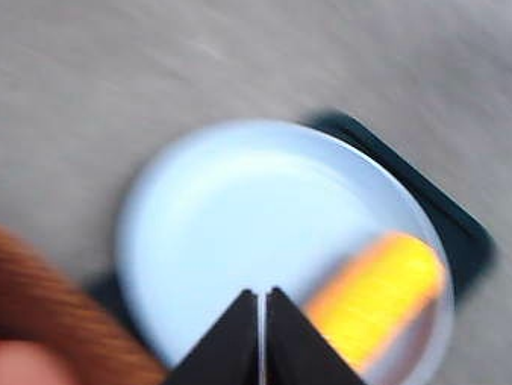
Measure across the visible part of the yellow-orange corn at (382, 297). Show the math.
Real size ≈ 4.8 cm
Edge pixels: (347, 262), (406, 321)
Size in the image = √((406 − 347)² + (321 − 262)²) = 83 px
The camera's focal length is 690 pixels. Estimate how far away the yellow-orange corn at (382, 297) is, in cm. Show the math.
Depth = focal length × real size / size in the image = 690 × 4.8 / 83 = 39.9 cm
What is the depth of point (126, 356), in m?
0.333
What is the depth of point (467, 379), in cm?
42.6
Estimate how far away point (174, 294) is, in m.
0.417
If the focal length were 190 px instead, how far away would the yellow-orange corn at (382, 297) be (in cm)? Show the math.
Depth = focal length × real size / size in the image = 190 × 4.8 / 83 = 11.0 cm
